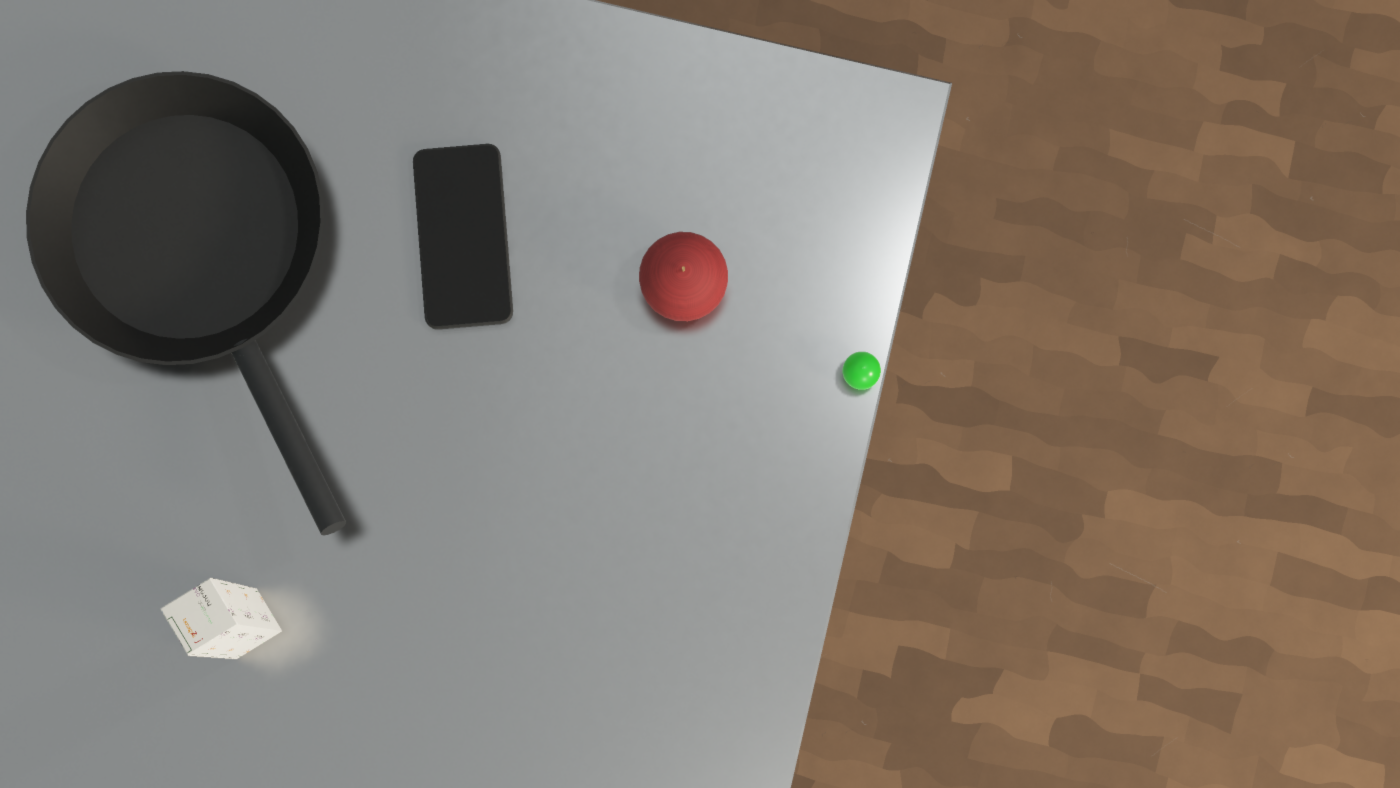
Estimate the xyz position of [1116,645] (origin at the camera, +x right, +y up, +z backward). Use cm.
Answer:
(44.1, -26.6, -279.1)

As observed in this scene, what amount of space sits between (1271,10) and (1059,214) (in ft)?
1.07

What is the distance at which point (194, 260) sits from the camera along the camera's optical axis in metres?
2.16

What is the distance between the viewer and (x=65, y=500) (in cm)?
214.0

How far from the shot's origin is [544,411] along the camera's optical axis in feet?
7.05

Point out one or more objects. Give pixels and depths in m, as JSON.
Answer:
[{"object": "ball", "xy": [861, 370], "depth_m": 2.123}, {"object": "box", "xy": [220, 619], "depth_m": 1.921}]

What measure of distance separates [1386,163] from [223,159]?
4.346 ft

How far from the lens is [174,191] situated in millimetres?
2164

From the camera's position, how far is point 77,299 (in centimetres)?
213.6

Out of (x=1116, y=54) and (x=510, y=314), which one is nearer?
(x=510, y=314)

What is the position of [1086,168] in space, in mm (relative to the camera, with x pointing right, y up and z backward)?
(418, 244, -2848)

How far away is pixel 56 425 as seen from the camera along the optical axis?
2147 mm

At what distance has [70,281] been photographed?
7.026 ft

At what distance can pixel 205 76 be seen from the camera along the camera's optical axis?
7.000ft

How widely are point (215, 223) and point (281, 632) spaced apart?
1.113ft

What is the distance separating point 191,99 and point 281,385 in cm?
24.6

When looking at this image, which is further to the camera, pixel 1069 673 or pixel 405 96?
pixel 1069 673
